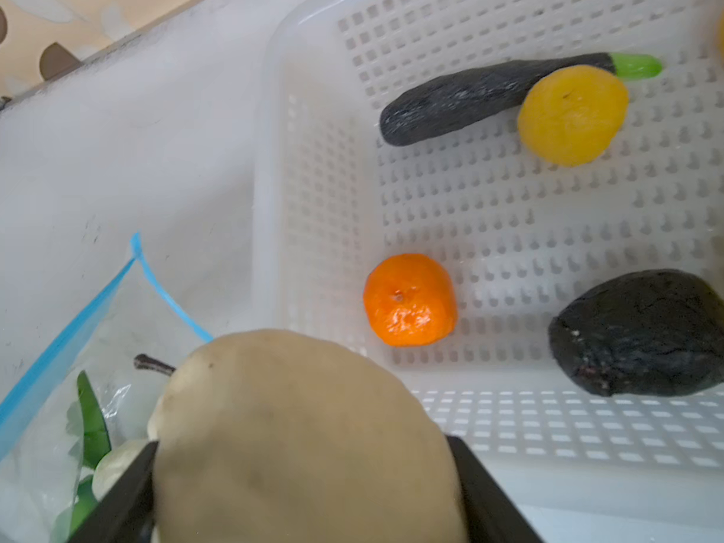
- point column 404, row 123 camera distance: 28.7 cm
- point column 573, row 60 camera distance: 26.0 cm
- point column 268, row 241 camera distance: 22.7 cm
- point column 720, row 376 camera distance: 20.1 cm
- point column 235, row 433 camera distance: 7.2 cm
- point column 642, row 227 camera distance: 26.2 cm
